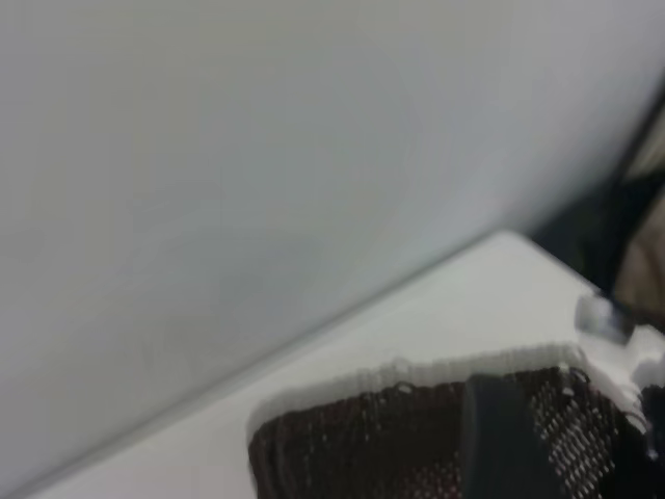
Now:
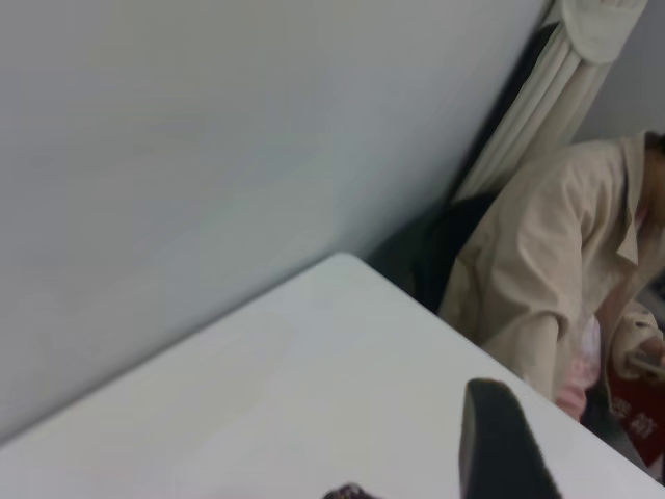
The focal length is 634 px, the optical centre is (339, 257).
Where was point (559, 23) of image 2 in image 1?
out of view
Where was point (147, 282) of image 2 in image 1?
[313, 271]
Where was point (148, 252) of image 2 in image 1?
[317, 241]
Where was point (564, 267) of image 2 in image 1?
out of view
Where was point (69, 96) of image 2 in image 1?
[260, 82]
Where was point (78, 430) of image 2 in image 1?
[248, 414]
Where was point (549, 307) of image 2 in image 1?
out of view
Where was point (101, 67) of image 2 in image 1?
[291, 51]
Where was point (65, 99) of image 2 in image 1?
[257, 85]
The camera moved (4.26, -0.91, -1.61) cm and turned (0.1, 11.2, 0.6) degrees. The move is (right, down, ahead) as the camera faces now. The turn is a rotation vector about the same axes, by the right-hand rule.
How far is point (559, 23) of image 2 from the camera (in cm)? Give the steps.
Match in image 1: out of view, so can't triangulate
Estimated depth ≈ 107.4 cm
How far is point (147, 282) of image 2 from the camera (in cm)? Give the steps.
Match in image 1: (313, 271)
Lens distortion: small
Without the rotation = (313, 271) rotated by (-0.1, -11.2, -0.6) degrees = (186, 273)
Parallax in x = 186 - 147 = 39 px
Pixels from centre = 186 - 339 = -153 px
Depth = (focal length * move right - pixels from centre * move ahead) / parallax = (634 * 4.26 - (-153) * (-1.61)) / 39 = (2700.84 - 246.33) / 39 = 2454.51 / 39 = 62.9 cm
